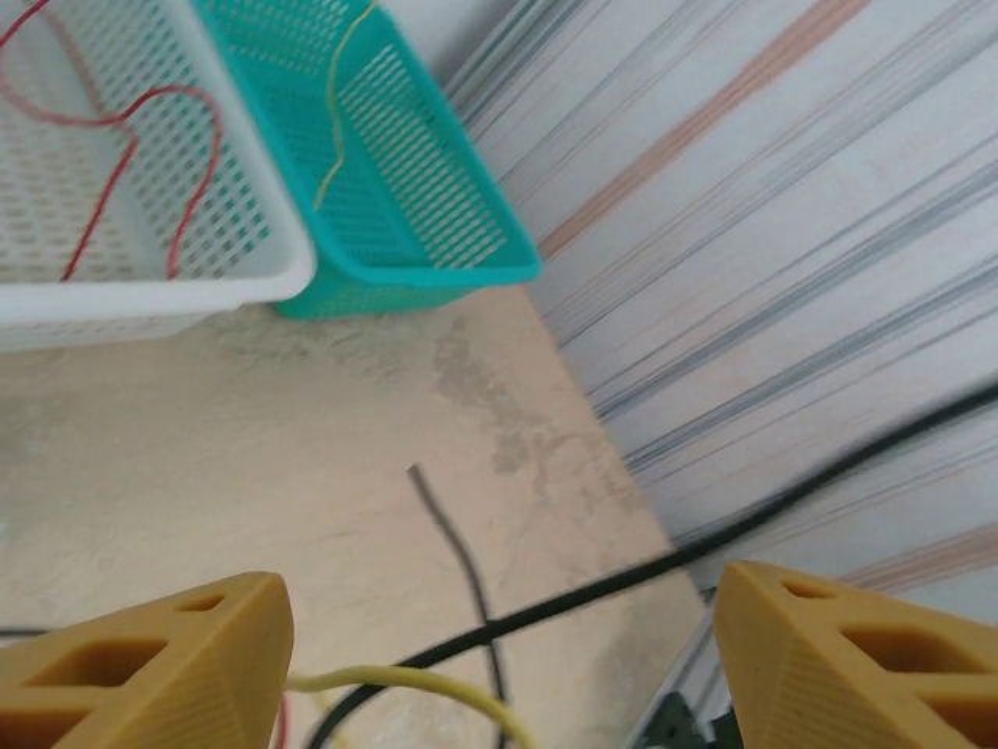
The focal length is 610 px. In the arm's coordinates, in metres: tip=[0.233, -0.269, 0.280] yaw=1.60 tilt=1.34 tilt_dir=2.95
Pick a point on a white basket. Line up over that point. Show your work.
White basket: at (247, 248)
Going straight down, the gripper lands: below the picture
Offset right in the picture ≈ -0.035 m
Offset up in the picture ≈ 0.266 m
Picture right, in the arm's axes = (cos(yaw), sin(yaw)) = (cos(1.60), sin(1.60)) = (-0.029, 1.000)
Picture up, in the arm's axes = (-sin(yaw), cos(yaw)) = (-1.000, -0.029)
Move = offset right × picture right + offset up × picture up = -0.035 × (-0.029, 1.000) + 0.266 × (-1.000, -0.029) = (-0.265, -0.043) m
Goal = tip + move = (0.233, -0.269) + (-0.265, -0.043) = (-0.032, -0.312) m
Length of the move = √((-0.265)² + (-0.043)²) = 0.268 m
Already lined up (within 0.02 m)? 0.268 ≥ 0.02, so no
